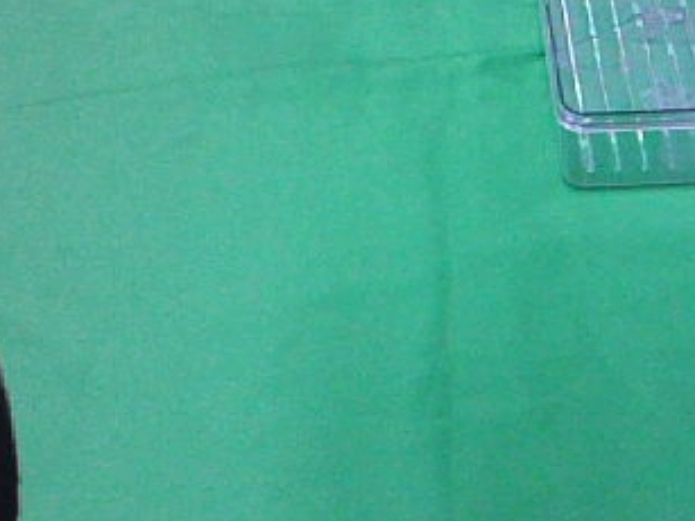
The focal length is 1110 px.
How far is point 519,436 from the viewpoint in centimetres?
38.3

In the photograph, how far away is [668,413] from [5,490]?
0.296m

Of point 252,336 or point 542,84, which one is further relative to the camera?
point 542,84

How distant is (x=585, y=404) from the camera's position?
38.7 cm

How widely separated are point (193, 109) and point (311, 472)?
0.169 metres

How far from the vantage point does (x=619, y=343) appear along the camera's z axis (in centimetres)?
39.8

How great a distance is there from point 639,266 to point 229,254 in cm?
15.5

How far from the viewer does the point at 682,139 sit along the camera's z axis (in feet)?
1.378

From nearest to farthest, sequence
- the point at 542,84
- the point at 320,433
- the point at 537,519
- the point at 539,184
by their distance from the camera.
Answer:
the point at 537,519
the point at 320,433
the point at 539,184
the point at 542,84

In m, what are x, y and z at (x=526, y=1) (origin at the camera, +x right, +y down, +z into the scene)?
(0.081, -0.118, 0.495)

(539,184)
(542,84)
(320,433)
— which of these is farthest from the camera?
(542,84)

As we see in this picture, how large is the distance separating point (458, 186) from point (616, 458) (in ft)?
0.405

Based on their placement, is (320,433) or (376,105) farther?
(376,105)

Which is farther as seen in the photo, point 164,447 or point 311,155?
point 311,155

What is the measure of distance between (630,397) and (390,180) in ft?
0.418

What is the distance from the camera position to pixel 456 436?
1.265 ft

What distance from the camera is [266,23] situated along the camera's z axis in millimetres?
500

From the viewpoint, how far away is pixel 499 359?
1.308ft

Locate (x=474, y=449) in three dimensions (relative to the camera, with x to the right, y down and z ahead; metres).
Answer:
(0.043, 0.063, 0.382)

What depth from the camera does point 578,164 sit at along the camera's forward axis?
16.98 inches

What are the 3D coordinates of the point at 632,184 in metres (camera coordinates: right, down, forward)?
(0.112, -0.029, 0.433)

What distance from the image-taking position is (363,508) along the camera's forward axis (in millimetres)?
375

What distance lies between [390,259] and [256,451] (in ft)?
0.283
